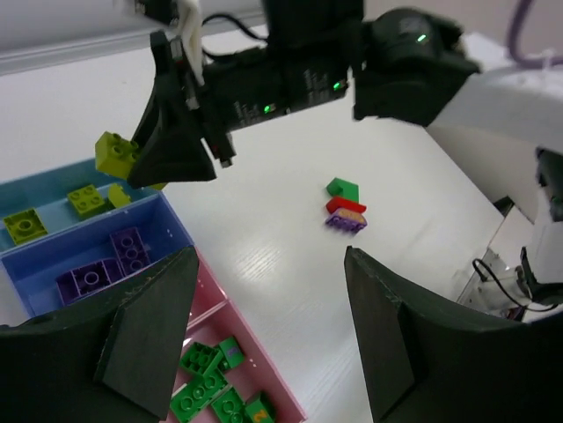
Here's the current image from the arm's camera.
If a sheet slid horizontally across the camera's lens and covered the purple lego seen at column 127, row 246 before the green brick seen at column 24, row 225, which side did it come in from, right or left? right
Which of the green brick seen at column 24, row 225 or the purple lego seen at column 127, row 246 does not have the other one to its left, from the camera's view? the green brick
